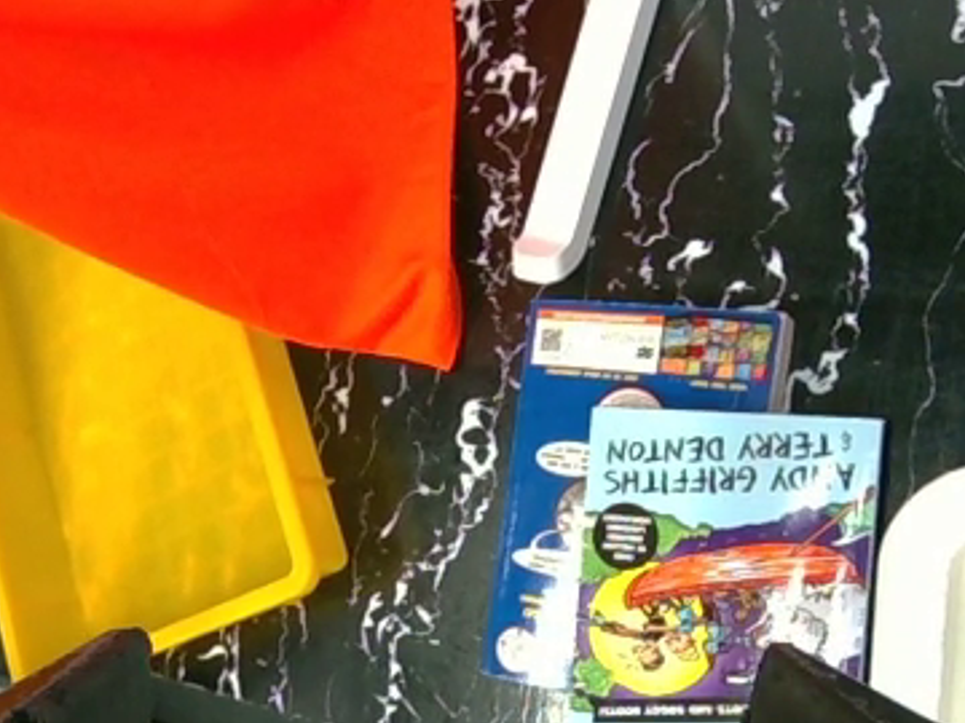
Q1. How far must the arm move sideways so the gripper is aligned with the fabric located at 186,62?
A1. left: 108 millimetres

Q2. How far ahead, along the approach direction, is the fabric located at 186,62 from the gripper fingers?
A2. 350 millimetres

